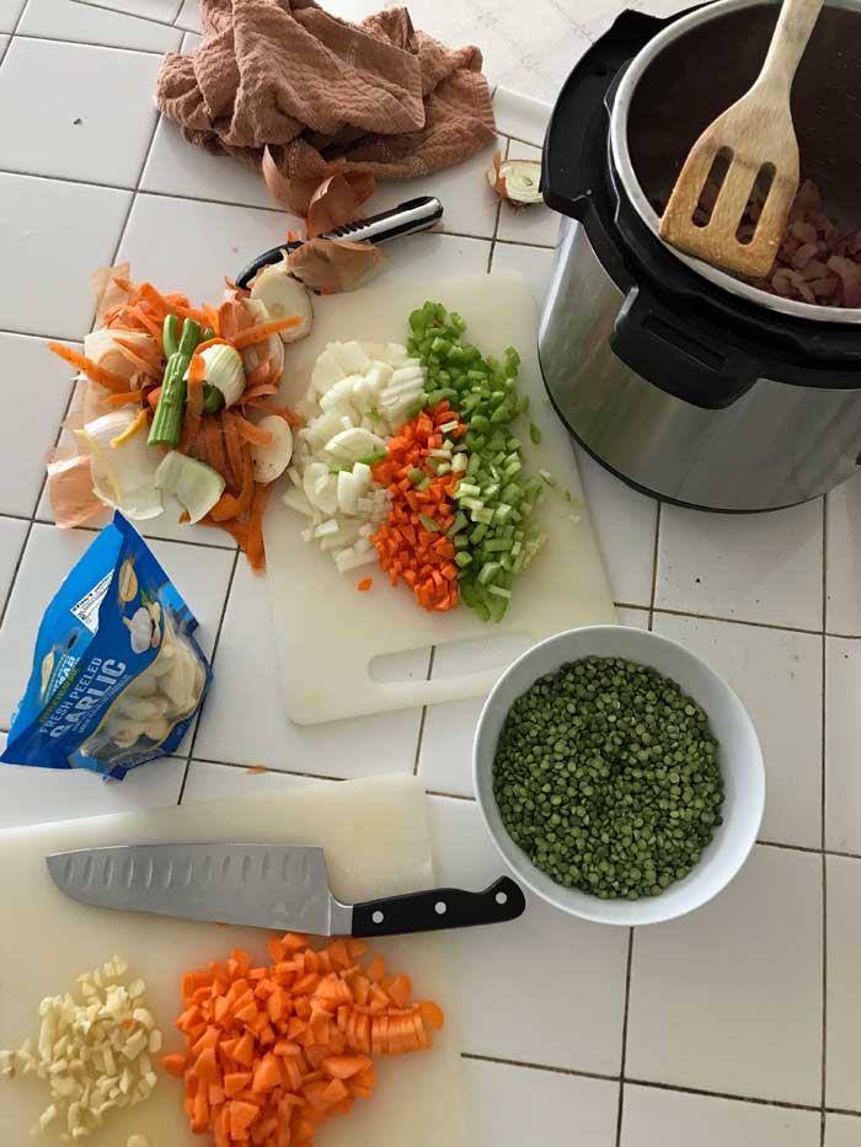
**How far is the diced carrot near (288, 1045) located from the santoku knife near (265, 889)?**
My estimate is 3.6 inches.

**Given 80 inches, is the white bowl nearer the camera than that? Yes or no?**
yes

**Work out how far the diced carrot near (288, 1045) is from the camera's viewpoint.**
Somewhere near 33.3 inches.

